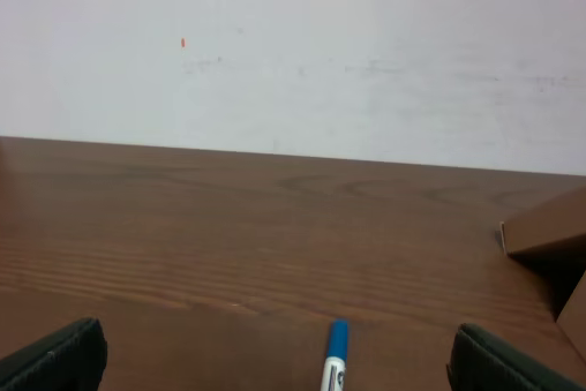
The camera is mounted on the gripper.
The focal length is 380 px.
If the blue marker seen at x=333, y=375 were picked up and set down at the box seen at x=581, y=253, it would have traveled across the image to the right.
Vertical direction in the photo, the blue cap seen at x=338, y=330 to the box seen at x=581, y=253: up.
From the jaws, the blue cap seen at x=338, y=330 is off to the right as seen in the photo.
